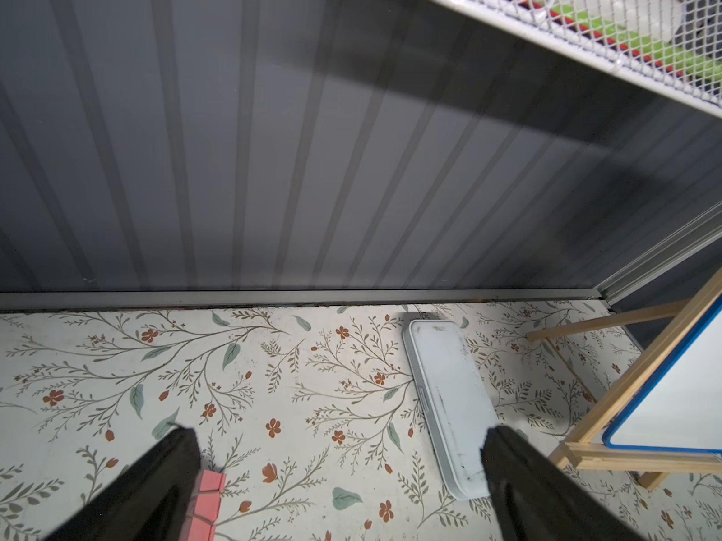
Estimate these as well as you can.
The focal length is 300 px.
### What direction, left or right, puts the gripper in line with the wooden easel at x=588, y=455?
Right.

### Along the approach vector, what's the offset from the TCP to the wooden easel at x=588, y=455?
~14.1 cm.

